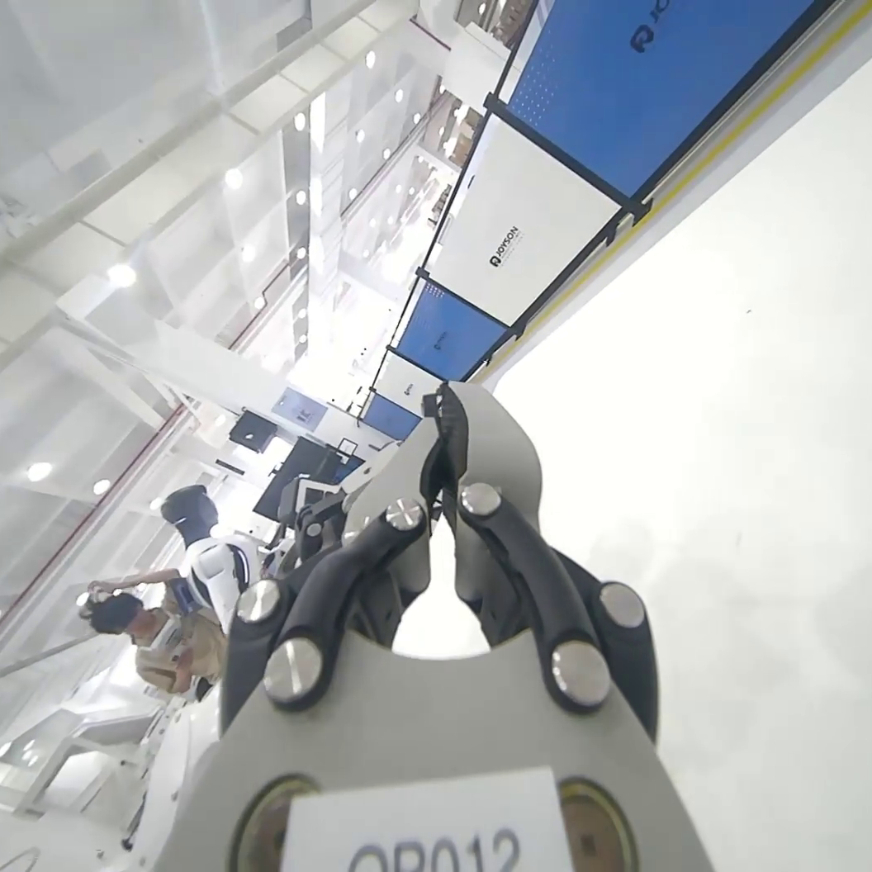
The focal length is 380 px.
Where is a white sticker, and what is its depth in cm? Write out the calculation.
Position in the image: (479, 822)
Endpoints: (288, 819), (561, 819)
Size in the image = 561 - 288 = 273 px
Physical size ≈ 3.4 cm
Distance = focal length × physical size / size in the image = 380 × 3.4 / 273 = 4.7 cm
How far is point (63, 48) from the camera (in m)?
2.797
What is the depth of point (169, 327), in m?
4.107
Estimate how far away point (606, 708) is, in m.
0.056
